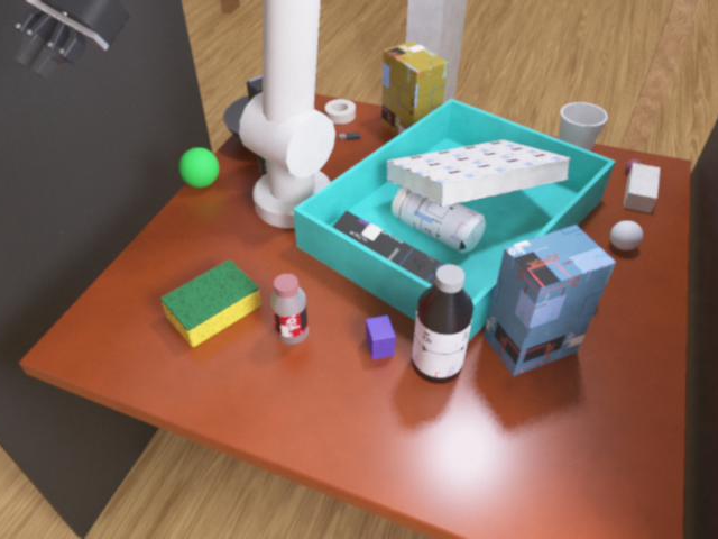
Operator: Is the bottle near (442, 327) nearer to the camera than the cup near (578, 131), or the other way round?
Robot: The bottle.
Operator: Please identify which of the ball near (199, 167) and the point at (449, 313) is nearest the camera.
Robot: The point at (449, 313).
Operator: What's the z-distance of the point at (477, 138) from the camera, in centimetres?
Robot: Around 109.5 centimeters.
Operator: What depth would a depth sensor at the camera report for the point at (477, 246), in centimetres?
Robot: Around 92.6 centimeters.
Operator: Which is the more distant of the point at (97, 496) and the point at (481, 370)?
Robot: The point at (97, 496).
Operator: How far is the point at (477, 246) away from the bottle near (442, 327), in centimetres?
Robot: Around 28.0 centimeters.
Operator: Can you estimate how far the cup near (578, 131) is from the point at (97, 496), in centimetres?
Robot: Around 130.3 centimeters.
